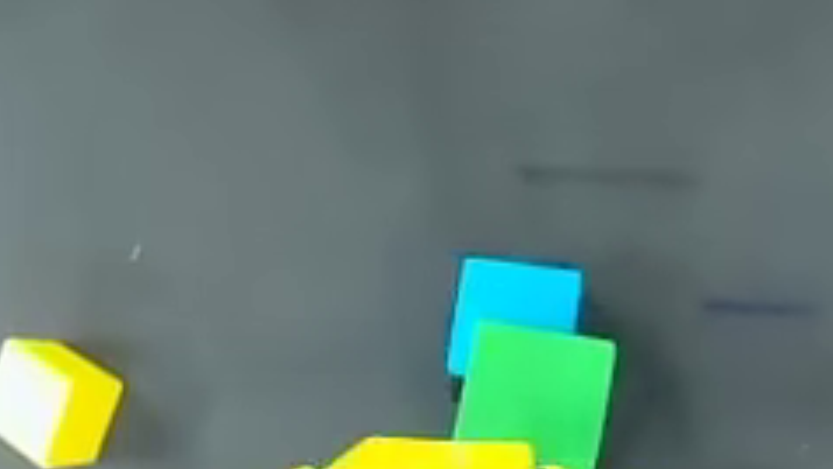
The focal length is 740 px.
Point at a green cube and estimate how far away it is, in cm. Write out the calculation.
Location: (537, 383)
Edge pixels: (468, 380), (605, 410)
Span in the image = sqrt((605 - 468)**2 + (410 - 380)**2) = 140 px
Real span ~ 2.9 cm
Distance from the camera = focal length * real span / span in the image = 740 * 2.9 / 140 = 15.3 cm
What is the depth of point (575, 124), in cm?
22.1
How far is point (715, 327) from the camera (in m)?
0.203
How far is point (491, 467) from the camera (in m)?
0.104
